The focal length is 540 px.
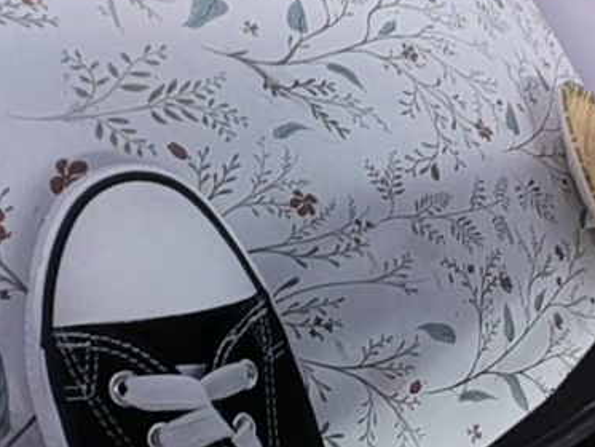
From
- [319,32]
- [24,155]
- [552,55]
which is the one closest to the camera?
[24,155]

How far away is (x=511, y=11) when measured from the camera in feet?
1.617

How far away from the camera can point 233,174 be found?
0.772 ft

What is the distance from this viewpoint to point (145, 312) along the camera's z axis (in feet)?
0.497

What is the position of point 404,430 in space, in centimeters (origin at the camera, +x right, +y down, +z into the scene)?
(4.7, 9.2, 22.8)

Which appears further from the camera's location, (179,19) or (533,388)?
(533,388)

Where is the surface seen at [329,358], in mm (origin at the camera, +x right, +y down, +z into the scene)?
(13, 57, 224)

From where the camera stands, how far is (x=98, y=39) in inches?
8.80

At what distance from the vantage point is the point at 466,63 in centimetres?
39.0

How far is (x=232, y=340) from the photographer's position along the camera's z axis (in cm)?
16.4

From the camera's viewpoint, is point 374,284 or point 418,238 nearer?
point 374,284

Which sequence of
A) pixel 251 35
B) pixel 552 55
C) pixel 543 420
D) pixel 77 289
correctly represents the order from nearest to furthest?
1. pixel 543 420
2. pixel 77 289
3. pixel 251 35
4. pixel 552 55

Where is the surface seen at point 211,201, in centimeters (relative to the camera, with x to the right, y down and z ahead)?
(-3.6, -0.9, 22.3)

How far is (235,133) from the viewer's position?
245 mm

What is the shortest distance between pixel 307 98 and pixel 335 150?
0.105ft

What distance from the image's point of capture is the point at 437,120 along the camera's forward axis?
1.102 feet

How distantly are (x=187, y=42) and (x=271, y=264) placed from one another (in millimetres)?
115

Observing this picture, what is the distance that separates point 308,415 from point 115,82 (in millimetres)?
155

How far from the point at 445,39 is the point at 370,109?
0.133 m

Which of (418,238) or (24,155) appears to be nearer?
(24,155)

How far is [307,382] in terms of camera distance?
0.213m

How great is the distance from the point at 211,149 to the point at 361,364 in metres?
0.114
